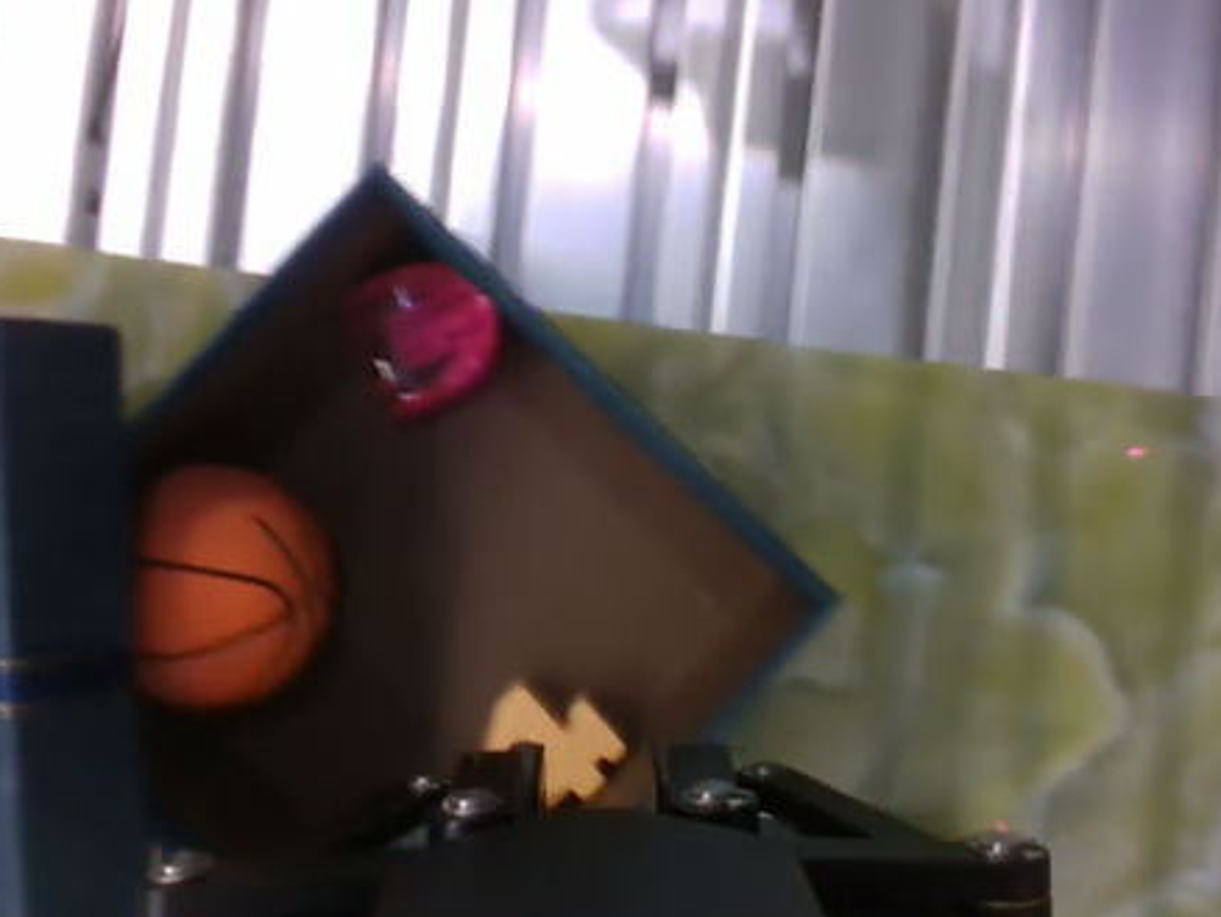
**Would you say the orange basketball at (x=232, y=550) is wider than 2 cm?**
Yes.

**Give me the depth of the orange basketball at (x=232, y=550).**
Roughly 11.7 in.

